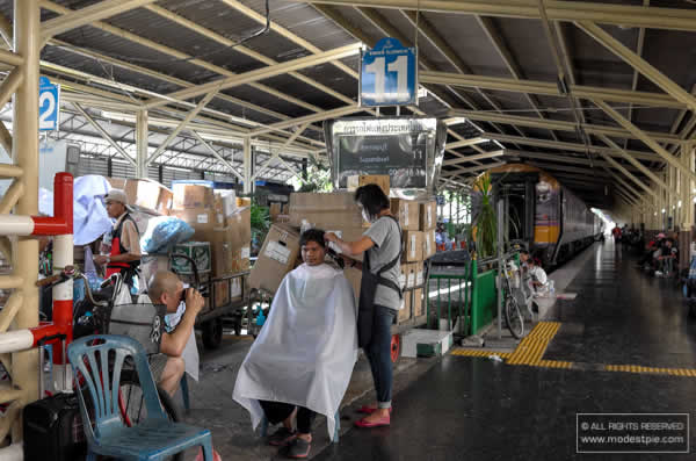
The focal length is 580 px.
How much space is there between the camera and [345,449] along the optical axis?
354 cm

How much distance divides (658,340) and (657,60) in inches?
167

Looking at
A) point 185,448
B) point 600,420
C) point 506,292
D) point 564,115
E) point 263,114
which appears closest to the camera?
point 185,448

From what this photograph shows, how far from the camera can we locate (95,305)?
2.59 metres

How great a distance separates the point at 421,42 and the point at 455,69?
1463mm

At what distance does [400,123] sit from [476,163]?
18.5 m

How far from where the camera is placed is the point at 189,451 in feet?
10.9

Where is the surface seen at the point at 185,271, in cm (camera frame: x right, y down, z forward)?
(-153, 38, 544)

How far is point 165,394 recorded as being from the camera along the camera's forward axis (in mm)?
2611

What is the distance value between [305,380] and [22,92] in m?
2.04

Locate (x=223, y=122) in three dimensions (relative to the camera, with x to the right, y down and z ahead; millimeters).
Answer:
(-3510, -3036, 16344)

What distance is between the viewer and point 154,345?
2.63 metres

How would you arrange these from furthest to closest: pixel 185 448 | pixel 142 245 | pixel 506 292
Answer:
pixel 506 292, pixel 142 245, pixel 185 448

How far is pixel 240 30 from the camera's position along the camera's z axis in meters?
9.74

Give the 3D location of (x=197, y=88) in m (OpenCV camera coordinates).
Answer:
(-3.26, -3.07, 12.62)

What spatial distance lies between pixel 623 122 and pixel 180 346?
9970 millimetres

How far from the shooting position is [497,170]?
16.0m

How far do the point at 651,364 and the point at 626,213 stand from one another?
39.0m

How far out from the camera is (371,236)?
3799 mm

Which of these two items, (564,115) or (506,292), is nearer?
(506,292)

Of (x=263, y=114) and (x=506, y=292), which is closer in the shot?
(x=506, y=292)

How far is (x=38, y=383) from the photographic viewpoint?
2.48m
